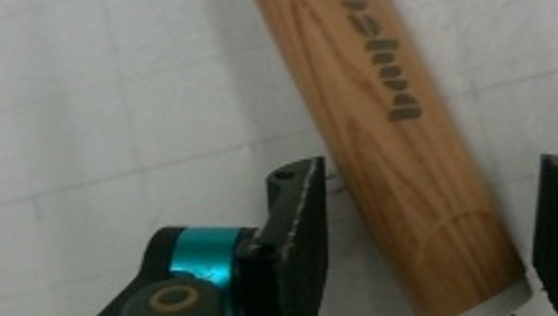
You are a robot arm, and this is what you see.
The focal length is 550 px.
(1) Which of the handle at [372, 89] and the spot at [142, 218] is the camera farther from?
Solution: I think the spot at [142, 218].
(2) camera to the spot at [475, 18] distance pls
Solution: Maybe 10.8 centimeters.
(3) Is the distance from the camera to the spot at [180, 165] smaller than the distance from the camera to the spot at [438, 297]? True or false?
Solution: False
